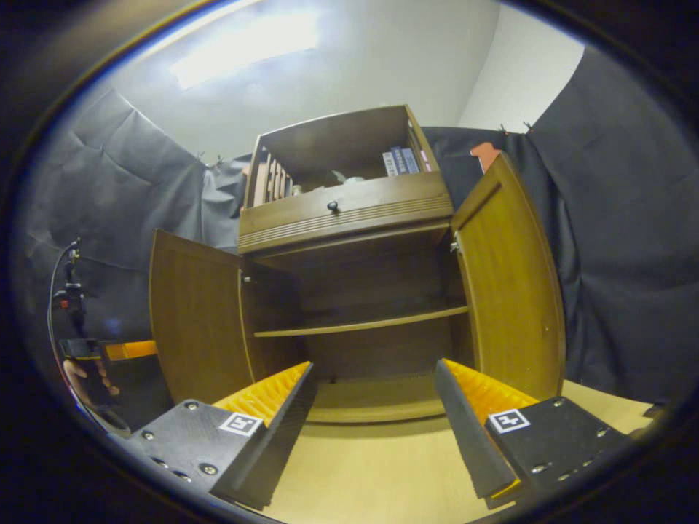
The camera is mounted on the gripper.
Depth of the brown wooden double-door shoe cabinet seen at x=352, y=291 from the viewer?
Approximately 0.871 m

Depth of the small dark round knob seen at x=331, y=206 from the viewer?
Approximately 0.525 m

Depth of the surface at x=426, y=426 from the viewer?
Approximately 0.453 m

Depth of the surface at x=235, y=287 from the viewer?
Approximately 0.511 m

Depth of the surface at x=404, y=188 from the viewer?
Approximately 0.520 m

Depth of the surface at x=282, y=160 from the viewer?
Approximately 0.870 m

